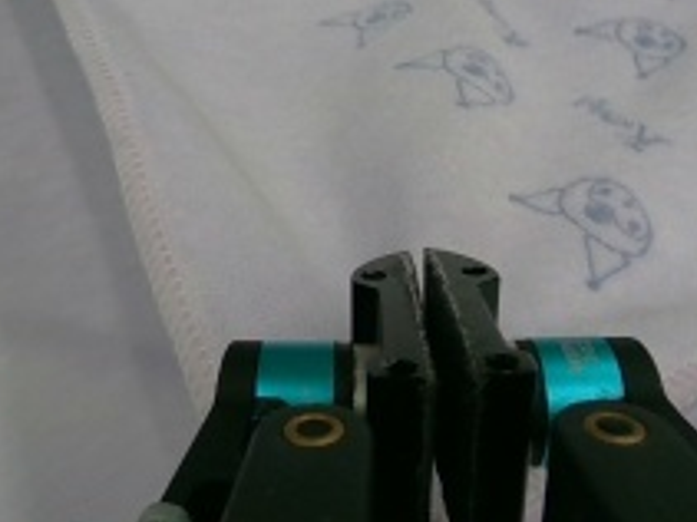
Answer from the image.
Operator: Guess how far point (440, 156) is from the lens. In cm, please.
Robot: 20.0 centimeters
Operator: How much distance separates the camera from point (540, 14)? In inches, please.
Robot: 9.2 inches
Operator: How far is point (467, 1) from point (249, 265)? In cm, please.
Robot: 12.3 centimeters
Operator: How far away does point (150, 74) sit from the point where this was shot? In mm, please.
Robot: 219 millimeters
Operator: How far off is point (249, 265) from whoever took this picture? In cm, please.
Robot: 17.9 centimeters
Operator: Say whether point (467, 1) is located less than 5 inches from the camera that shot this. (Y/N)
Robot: N
